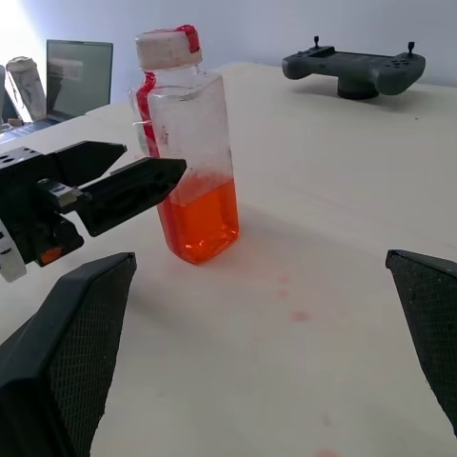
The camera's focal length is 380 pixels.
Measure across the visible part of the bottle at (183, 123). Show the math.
Actual span: about 15.8 cm
Endpoints: (168, 30), (207, 259)
Apparent span = sqrt((207 - 168)^2 + (259 - 30)^2) = 232 px
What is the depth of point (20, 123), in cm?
115.0
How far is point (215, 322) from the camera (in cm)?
24.1
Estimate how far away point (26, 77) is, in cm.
112.8
